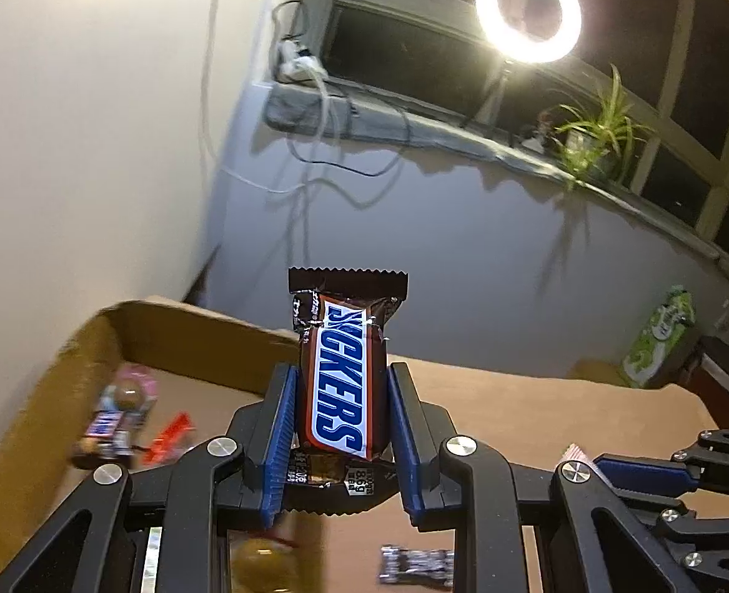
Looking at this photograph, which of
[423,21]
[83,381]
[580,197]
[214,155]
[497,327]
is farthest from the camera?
[423,21]

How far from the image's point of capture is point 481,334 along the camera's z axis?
0.87 metres

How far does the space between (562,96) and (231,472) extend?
166.0 cm

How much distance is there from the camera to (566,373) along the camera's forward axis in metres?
0.97

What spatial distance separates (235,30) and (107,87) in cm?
30.6

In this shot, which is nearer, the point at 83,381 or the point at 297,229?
the point at 83,381

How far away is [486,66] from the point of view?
120.9 centimetres

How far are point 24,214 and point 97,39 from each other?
12.5cm

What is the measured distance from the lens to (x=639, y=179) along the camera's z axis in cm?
142.4

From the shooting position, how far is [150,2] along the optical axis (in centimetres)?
20.3

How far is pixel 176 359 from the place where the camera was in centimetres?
26.9

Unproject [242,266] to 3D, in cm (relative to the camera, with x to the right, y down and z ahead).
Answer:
(-25.2, -6.0, 76.2)

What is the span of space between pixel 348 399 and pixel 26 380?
23.8 cm

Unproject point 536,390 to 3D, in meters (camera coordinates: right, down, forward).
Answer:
(0.192, 0.107, 0.389)

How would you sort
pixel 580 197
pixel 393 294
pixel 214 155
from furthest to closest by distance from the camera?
pixel 580 197 > pixel 214 155 > pixel 393 294

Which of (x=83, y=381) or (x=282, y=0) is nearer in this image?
(x=83, y=381)

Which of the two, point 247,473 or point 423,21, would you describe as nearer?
point 247,473

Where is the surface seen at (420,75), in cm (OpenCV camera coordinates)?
(21.8, -80.7, 123.4)

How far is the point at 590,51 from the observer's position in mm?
1150

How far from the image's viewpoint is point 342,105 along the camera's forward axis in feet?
1.95

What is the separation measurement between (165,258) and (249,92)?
13.25 inches

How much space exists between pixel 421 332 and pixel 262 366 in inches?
24.43

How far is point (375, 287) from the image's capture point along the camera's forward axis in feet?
0.43
